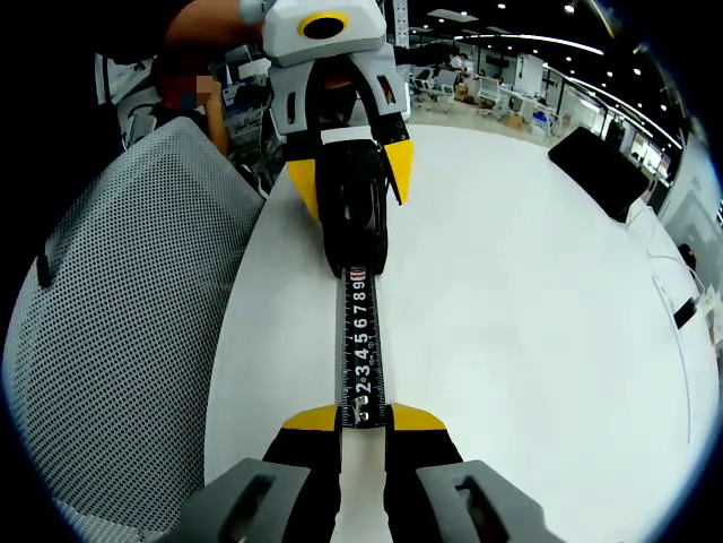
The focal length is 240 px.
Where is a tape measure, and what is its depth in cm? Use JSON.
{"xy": [363, 372], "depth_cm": 12.3}
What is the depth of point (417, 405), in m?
0.123
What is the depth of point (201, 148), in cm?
19.3
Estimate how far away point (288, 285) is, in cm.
17.7
